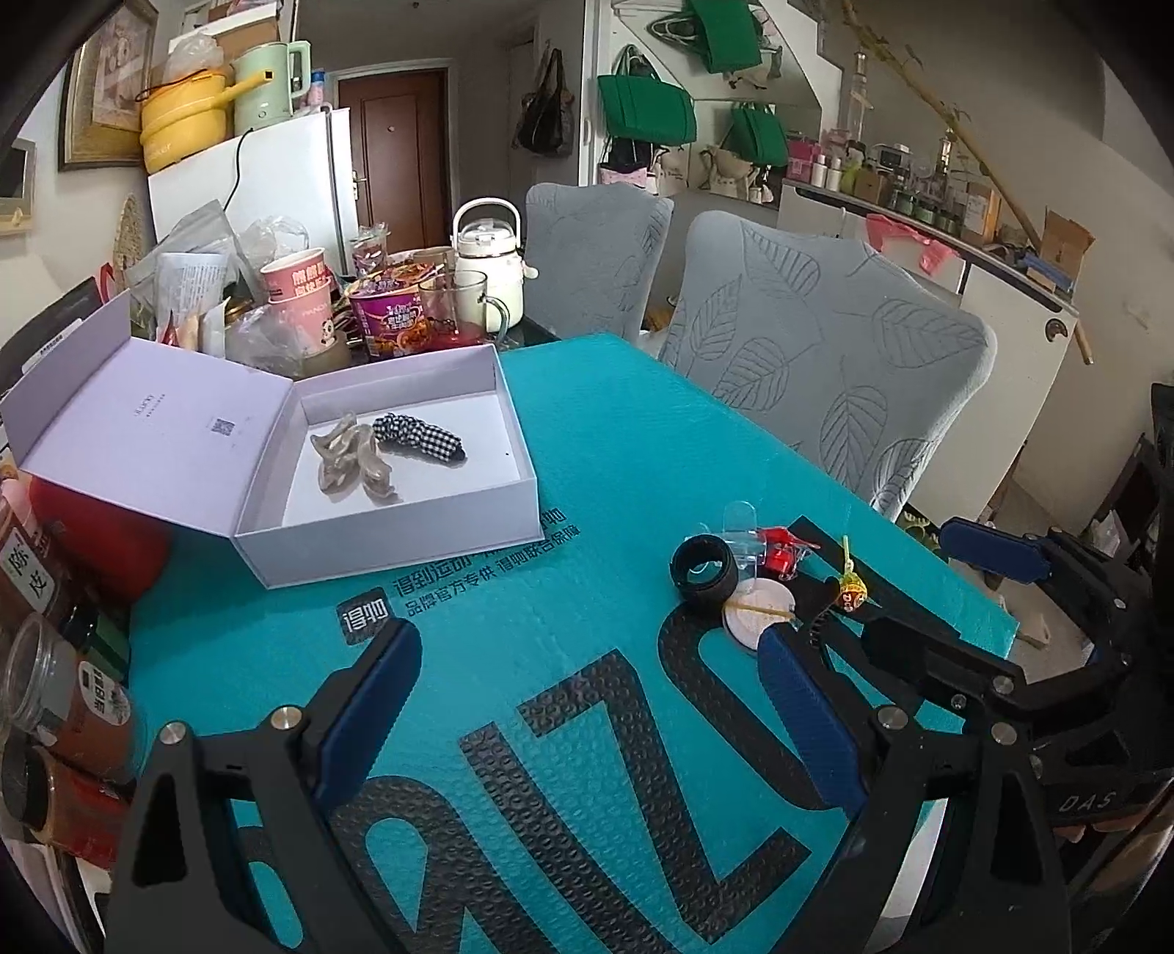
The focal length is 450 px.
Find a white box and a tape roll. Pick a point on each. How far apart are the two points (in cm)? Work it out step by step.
White box: pixel (197, 461), depth ≈ 24.7 cm
Tape roll: pixel (706, 548), depth ≈ 27.9 cm
Offset across the image ≈ 37.5 cm
Depth offset = 27.9 − 24.7 = 3.2 cm
Straight-line distance = √(offset across the image² + depth offset²) = √(37.5² + 3.2²) = 37.6 cm
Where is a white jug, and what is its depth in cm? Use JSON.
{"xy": [486, 246], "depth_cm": 51.8}
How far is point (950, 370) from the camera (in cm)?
35.0
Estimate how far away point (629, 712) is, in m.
0.229
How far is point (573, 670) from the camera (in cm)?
24.8
